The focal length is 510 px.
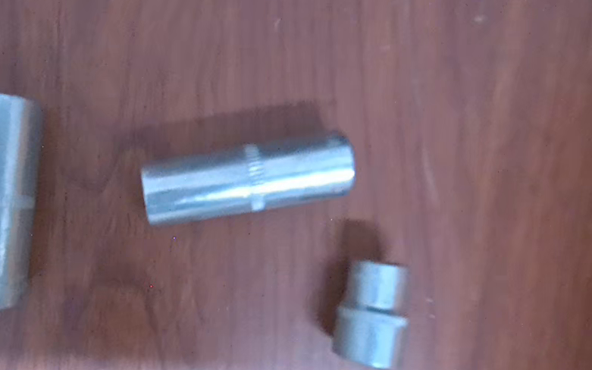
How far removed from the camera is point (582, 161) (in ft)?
0.50

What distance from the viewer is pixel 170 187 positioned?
4.46 inches

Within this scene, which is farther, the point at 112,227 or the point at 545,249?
the point at 545,249

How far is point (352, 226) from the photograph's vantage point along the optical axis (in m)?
0.14

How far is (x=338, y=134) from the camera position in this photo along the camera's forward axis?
0.413 ft

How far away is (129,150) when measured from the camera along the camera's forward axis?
123 mm

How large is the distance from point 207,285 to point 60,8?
0.07 metres

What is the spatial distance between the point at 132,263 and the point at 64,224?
0.02 metres

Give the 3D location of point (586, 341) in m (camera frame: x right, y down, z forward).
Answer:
(0.070, 0.038, 0.157)

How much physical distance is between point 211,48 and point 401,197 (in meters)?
0.06

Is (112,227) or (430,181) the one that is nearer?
(112,227)

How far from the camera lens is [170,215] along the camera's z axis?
0.12 metres

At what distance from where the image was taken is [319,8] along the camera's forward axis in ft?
0.44

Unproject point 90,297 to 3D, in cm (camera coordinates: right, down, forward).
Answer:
(-5.2, 2.7, 12.2)

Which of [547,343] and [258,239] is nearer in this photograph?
[258,239]

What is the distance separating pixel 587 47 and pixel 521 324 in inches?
2.55

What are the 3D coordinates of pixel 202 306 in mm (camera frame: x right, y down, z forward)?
(-24, 30, 130)

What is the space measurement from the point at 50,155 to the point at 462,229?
105 millimetres

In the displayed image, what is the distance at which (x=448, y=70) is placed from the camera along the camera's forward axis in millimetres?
143

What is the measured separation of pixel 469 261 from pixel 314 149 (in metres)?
0.05

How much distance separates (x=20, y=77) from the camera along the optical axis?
0.375ft
